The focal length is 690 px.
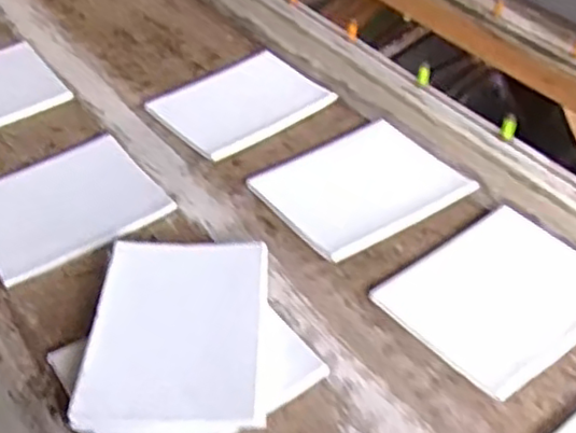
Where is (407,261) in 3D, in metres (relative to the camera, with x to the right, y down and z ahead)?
(0.164, 0.063, 0.956)

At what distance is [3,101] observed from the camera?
1.198 metres

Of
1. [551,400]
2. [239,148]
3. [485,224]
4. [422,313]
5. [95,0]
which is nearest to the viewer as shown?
[551,400]

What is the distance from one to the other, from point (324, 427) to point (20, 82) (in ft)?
2.754

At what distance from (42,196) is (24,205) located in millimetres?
29

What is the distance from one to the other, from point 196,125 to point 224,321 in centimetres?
43.5

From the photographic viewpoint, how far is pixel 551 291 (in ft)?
2.973

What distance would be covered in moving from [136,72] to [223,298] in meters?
0.597

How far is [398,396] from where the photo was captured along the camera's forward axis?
0.805 m

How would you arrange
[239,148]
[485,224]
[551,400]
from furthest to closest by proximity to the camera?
[239,148] → [485,224] → [551,400]

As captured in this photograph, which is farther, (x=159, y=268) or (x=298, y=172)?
(x=298, y=172)

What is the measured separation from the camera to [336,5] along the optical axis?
213.5 centimetres

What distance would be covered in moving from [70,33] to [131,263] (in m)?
0.684

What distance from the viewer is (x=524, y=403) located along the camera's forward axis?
799mm

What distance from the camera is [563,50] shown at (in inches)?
55.76

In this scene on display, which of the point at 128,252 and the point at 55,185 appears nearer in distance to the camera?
the point at 128,252

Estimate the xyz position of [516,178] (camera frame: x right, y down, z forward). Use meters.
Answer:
(0.346, -0.056, 1.072)

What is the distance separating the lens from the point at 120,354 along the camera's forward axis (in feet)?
2.583

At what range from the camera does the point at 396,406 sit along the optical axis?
2.616 feet

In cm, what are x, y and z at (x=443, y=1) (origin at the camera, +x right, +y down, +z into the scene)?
(33.6, -46.4, 156.6)

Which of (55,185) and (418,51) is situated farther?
(418,51)

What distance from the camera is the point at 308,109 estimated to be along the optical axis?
1.181 m

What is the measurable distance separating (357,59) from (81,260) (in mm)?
644
